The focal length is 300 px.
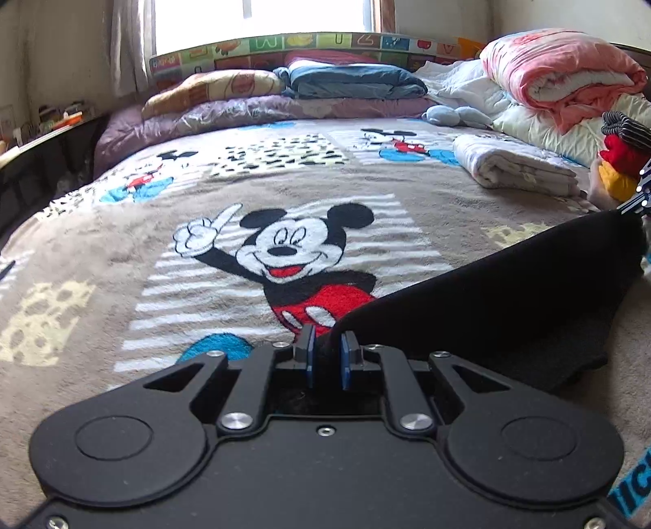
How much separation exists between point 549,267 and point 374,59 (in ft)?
5.004

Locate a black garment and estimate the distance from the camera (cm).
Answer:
(509,301), 16.8 cm

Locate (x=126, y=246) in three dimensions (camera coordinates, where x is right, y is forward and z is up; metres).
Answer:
(-0.256, 0.328, 0.020)

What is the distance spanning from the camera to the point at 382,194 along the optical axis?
40.5 cm

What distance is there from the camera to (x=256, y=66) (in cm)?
120.6

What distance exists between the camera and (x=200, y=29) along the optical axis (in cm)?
109.1

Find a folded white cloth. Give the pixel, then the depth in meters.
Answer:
[517,167], 0.400 meters

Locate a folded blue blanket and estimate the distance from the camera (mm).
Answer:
(354,81), 998 mm

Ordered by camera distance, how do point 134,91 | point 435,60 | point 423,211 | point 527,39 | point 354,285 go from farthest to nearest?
point 435,60
point 134,91
point 527,39
point 423,211
point 354,285

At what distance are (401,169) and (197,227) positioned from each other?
341mm

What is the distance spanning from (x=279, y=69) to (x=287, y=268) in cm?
110.4

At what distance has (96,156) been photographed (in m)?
0.945

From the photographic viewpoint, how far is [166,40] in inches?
41.66

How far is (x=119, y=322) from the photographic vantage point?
22.1cm

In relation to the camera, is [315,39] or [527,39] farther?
[315,39]

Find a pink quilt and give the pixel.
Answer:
(562,77)

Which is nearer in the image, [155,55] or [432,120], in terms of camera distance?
[432,120]

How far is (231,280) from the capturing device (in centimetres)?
26.7

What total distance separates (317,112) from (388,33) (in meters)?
0.788

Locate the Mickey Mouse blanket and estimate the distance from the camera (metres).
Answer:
(204,195), 0.450 metres

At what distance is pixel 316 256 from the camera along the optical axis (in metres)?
0.290

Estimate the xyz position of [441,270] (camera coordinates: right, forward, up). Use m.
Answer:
(0.105, 0.265, -0.008)
